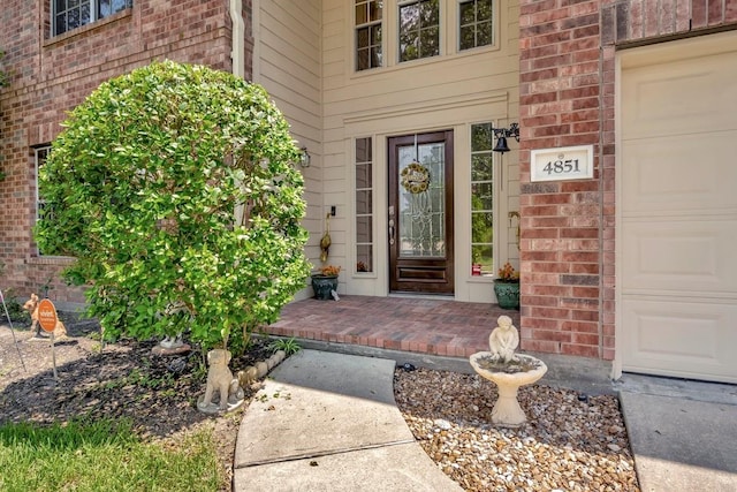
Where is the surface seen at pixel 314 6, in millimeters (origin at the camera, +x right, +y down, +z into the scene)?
(-691, -3093, 5297)

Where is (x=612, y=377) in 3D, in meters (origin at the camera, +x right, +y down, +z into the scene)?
(1.56, 0.84, 2.62)

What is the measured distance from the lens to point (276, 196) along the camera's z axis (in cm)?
279

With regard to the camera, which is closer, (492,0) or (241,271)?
(241,271)

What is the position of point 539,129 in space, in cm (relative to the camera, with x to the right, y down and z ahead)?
(113, -77, 271)

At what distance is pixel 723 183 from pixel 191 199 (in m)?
3.25

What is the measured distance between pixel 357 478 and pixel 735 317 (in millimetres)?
2528

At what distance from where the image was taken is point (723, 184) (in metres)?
2.57

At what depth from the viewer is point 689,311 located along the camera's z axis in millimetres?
2660

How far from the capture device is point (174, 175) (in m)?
2.37

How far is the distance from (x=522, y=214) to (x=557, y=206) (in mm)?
224

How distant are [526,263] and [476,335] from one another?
0.79 m

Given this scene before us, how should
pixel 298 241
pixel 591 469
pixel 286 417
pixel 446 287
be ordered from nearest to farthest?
pixel 591 469, pixel 286 417, pixel 298 241, pixel 446 287

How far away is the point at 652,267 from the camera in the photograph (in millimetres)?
2746

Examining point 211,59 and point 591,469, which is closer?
point 591,469

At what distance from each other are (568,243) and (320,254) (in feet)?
11.0

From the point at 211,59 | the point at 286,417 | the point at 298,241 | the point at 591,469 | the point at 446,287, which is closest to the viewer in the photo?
the point at 591,469

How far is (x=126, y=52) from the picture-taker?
4793 millimetres

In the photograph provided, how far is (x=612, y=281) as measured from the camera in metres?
2.53

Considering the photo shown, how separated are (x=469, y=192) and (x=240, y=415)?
11.2 feet

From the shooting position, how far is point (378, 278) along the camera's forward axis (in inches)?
205

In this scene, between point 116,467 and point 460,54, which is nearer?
point 116,467

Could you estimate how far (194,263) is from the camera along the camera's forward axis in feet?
7.34
